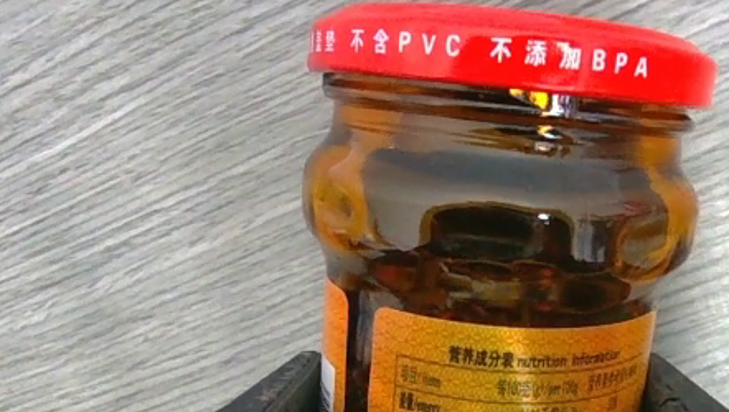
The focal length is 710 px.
How far is the point at <84, 309> from the point at <378, 205> (centimeters)?
Answer: 12.3 cm
camera to the point at <84, 309> longer than camera to the point at <378, 22>? Write 1 for yes and 0 for no.
Answer: 1
Depth of the point at <378, 205> from the viewer (centimeters)?
Answer: 9.6 cm
